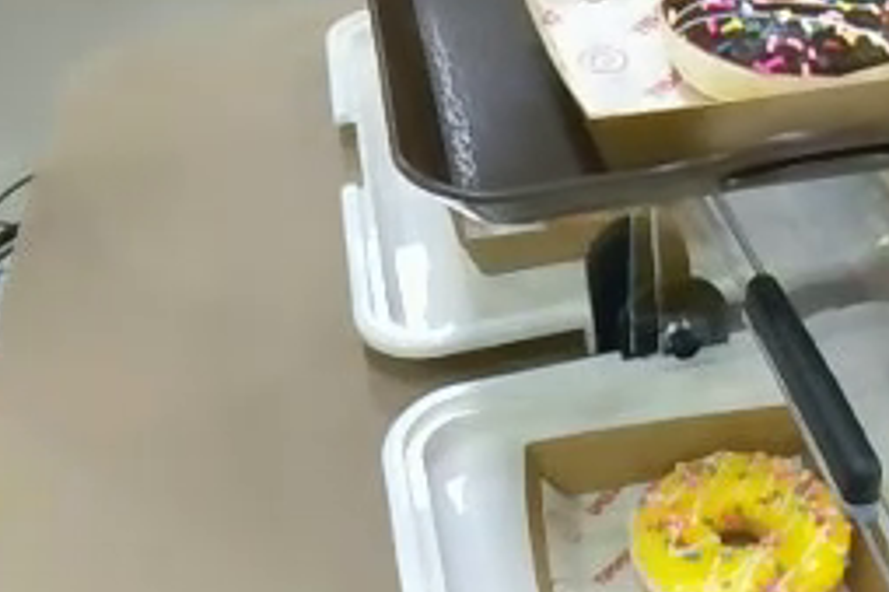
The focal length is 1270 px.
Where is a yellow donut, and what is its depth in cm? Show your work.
Position in the image: (743, 537)
Opposite edges: (631, 544), (848, 544)
Apparent span = 848 - 631 = 217 px
Actual span ~ 9.3 cm
Depth = focal length * actual span / apparent span = 1270 * 9.3 / 217 = 54.4 cm
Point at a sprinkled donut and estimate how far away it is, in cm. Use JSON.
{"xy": [768, 8], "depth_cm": 41.4}
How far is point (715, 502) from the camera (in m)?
0.547
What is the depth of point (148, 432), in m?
0.694
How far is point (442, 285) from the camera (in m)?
0.732
